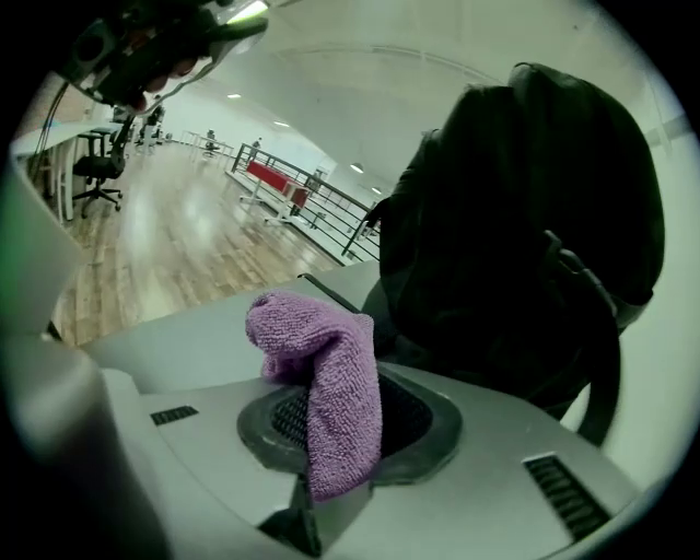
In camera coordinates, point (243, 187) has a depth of 319 centimeters.
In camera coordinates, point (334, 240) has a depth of 313 centimeters.
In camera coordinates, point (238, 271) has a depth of 133 centimeters.
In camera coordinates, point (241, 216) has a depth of 216 centimeters.
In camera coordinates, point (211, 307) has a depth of 19 centimeters.
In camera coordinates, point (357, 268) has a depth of 66 centimeters.
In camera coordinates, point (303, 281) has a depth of 38 centimeters.
